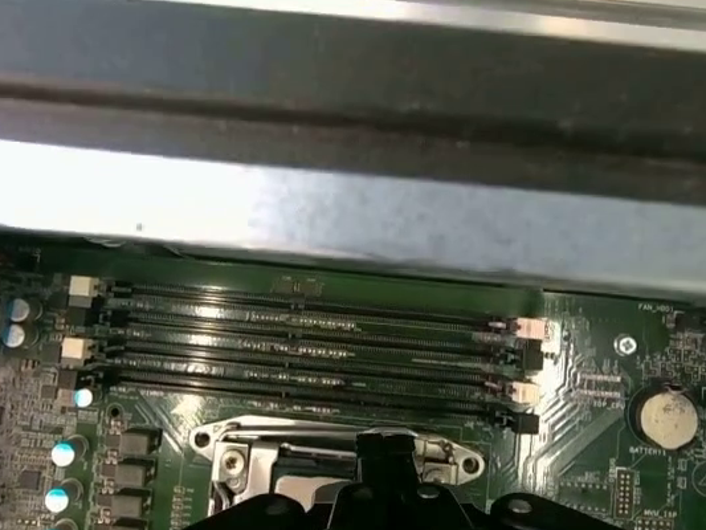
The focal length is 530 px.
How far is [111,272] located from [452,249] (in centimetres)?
17.4

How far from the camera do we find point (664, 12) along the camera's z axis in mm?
220

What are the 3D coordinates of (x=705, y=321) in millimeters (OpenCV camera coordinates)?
(126, 20, 187)

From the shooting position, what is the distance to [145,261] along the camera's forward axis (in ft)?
0.614

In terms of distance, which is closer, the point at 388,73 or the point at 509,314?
the point at 388,73

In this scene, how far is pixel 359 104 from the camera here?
40 mm

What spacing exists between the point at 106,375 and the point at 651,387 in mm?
190

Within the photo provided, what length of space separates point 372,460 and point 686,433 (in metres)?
0.116

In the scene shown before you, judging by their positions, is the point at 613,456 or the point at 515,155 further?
the point at 613,456

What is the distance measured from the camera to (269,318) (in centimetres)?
18.6

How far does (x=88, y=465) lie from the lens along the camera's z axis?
0.182 meters

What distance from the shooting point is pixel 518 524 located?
0.104 m

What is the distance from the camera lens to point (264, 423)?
18.3cm

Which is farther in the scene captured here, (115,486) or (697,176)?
(115,486)

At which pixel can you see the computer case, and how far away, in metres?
(354, 212), 0.040 metres

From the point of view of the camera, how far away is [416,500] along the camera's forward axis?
0.114 m

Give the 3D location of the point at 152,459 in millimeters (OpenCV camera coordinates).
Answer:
(-70, 68, 183)

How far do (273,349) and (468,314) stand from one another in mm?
69
